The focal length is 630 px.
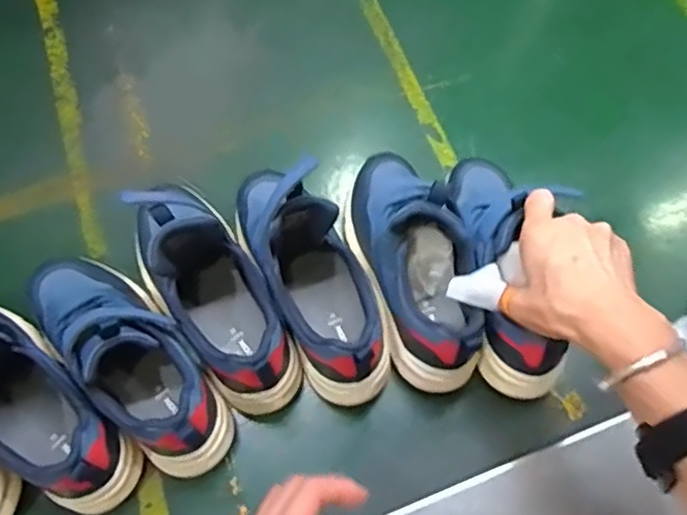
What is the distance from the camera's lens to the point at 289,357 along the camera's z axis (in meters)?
0.497

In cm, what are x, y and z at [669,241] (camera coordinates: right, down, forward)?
(32.2, -1.5, 62.3)

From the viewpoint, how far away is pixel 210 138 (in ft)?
2.111

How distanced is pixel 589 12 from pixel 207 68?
0.447 m

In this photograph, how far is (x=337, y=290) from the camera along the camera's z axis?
54.0 centimetres

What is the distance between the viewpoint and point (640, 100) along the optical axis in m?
0.700

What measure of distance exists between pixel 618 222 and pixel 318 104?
33.4cm

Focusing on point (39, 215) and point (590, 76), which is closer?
point (39, 215)

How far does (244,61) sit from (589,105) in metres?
0.385

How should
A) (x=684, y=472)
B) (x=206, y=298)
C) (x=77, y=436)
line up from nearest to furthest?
(x=684, y=472)
(x=77, y=436)
(x=206, y=298)

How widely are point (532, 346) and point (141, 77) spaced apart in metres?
0.485

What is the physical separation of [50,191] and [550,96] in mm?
542

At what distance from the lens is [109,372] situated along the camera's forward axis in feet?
1.633

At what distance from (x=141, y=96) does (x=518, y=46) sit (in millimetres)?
428

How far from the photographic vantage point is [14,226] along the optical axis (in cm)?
59.8

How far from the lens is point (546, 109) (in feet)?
2.336

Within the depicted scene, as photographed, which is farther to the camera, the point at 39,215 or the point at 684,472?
the point at 39,215

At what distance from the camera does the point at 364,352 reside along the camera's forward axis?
45.1 centimetres

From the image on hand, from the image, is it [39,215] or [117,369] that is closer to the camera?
[117,369]

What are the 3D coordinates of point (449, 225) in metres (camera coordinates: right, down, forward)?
(0.081, -0.024, 0.485)

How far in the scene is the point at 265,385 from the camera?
0.487m

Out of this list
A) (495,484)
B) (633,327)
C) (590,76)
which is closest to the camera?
(633,327)

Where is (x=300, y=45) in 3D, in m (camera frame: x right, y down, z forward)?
(-0.047, -0.230, 0.685)
